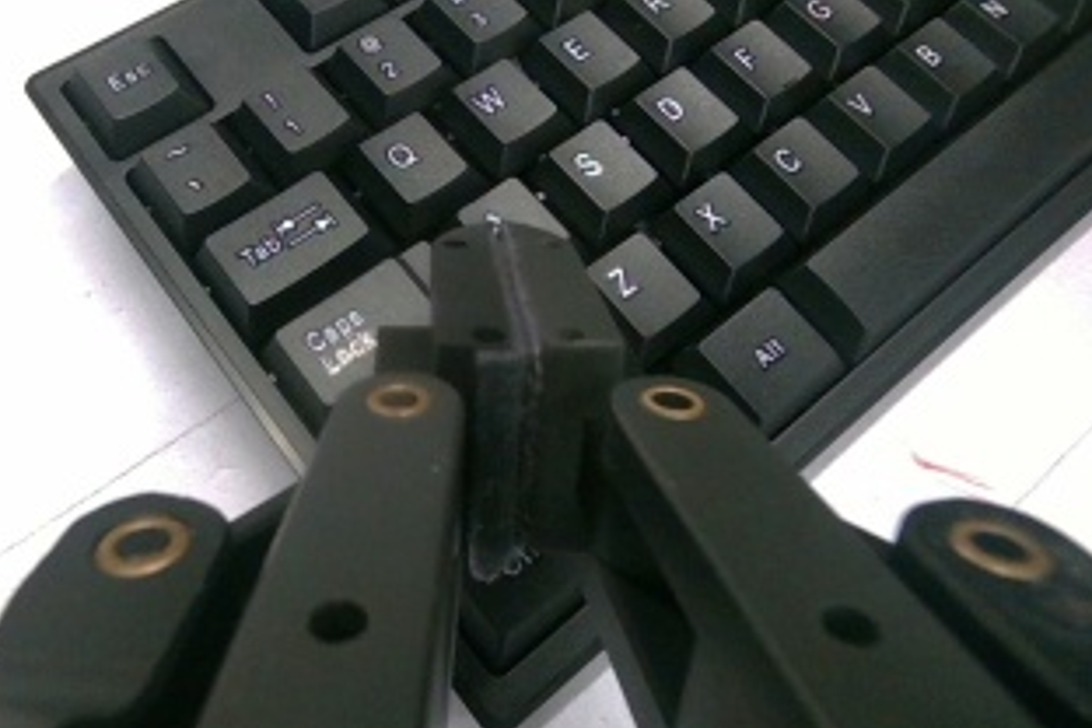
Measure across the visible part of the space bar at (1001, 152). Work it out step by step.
Physical size ≈ 1.7 cm
Opposite edges: (978, 124), (1042, 202)
Size in pixels = √((1042 - 978)² + (202 - 124)²) = 101 px
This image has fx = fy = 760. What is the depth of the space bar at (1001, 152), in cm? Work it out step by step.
Depth = focal length · physical size / size in pixels = 760 · 1.7 / 101 = 12.8 cm
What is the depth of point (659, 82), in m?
0.128
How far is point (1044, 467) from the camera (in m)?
0.124
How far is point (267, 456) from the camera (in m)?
0.121
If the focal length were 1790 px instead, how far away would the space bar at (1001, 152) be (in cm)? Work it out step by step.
Depth = focal length · physical size / size in pixels = 1790 · 1.7 / 101 = 30.1 cm
